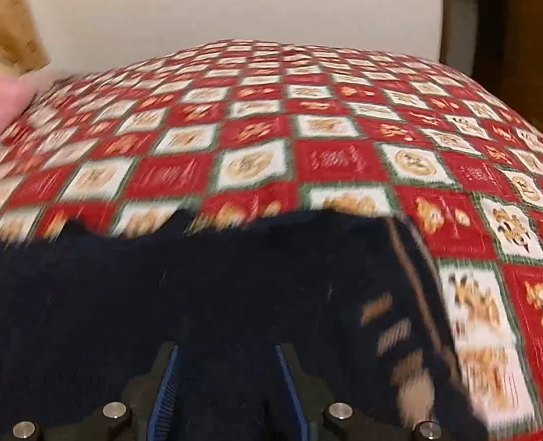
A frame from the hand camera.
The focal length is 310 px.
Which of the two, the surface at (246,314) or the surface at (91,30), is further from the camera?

surface at (91,30)

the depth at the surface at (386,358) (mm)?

137

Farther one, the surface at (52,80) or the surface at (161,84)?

surface at (52,80)

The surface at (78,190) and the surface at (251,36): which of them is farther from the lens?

surface at (251,36)

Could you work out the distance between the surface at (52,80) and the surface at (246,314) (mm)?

1298

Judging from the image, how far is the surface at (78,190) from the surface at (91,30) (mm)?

1669

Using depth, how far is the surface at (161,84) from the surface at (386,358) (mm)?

728

